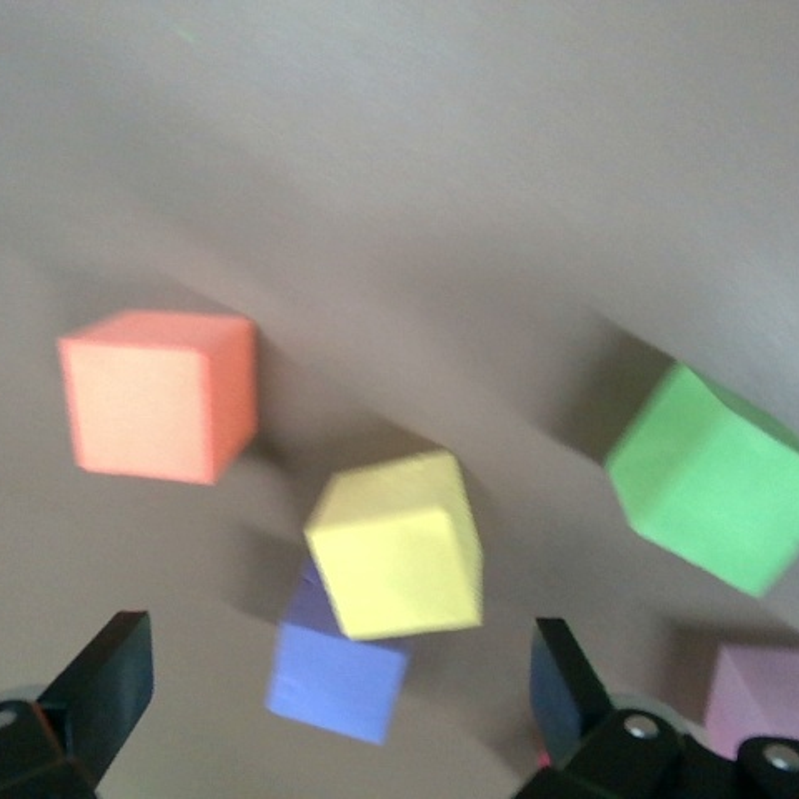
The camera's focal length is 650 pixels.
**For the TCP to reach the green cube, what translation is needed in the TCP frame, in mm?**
Right 140 mm, up 25 mm, forward 88 mm.

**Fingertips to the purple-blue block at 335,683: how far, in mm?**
164 mm.

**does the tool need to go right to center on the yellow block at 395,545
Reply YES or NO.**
YES.

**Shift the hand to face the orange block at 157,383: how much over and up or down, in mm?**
Left 83 mm, up 63 mm.

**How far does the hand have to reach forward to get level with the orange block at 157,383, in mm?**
107 mm.

